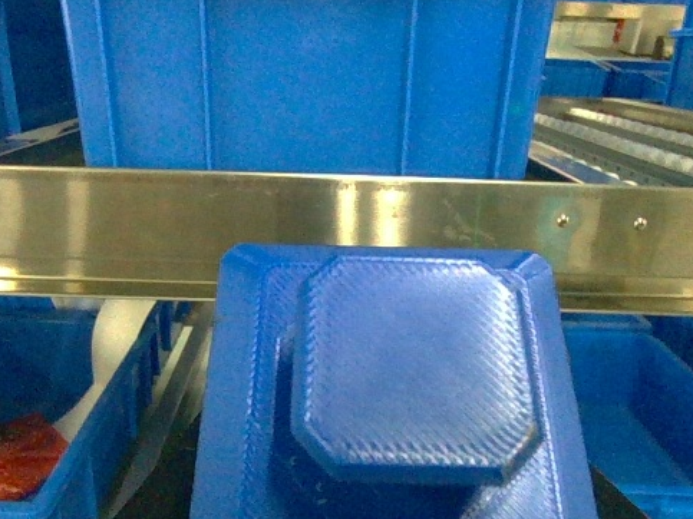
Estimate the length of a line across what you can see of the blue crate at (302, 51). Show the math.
True size ~ 30.2 cm
Edges: (70, 45), (542, 58)
Size in pixels = sqrt((542 - 70)**2 + (58 - 45)**2) = 472 px
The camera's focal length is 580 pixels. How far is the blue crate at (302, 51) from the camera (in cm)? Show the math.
Depth = focal length * true size / size in pixels = 580 * 30.2 / 472 = 37.1 cm
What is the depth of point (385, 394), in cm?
6.0
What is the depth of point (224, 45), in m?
0.36
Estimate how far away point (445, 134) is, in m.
0.39
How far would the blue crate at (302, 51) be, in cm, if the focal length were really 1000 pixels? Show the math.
Depth = focal length * true size / size in pixels = 1000 * 30.2 / 472 = 64.0 cm
